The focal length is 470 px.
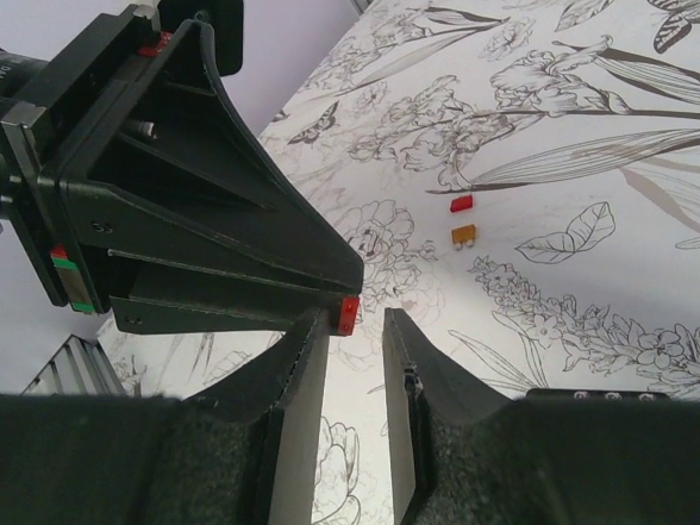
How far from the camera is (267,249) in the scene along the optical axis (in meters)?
0.14

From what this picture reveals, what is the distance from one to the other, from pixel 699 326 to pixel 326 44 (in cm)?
72.8

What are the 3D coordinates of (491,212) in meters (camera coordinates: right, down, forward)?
(0.111, -0.039, 0.366)

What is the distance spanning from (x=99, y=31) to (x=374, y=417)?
10.45 inches

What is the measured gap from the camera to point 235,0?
0.692ft

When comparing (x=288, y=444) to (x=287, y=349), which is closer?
(x=288, y=444)

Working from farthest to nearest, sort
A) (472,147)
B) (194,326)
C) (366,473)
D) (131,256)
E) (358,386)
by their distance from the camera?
(472,147) → (358,386) → (366,473) → (194,326) → (131,256)

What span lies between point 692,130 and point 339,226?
29.7 cm

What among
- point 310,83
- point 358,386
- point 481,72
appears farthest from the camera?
point 310,83

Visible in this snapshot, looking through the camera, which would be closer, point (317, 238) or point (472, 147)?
point (317, 238)

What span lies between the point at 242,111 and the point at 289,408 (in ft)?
2.47

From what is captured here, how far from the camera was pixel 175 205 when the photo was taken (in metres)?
0.14

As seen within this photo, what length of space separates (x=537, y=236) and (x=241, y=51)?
226 millimetres

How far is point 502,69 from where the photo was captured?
0.47m

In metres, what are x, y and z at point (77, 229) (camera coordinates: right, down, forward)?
(-0.073, -0.009, 0.126)

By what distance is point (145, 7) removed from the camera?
0.17 meters

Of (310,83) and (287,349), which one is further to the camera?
(310,83)

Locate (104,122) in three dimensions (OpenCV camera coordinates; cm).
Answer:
(-6.9, -3.9, 13.1)

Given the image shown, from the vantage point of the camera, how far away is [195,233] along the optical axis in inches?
5.03

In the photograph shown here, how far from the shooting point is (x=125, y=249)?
13.1 cm

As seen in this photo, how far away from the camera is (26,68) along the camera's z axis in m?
0.15

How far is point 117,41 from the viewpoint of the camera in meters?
0.16

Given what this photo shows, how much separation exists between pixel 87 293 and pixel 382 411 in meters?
0.22
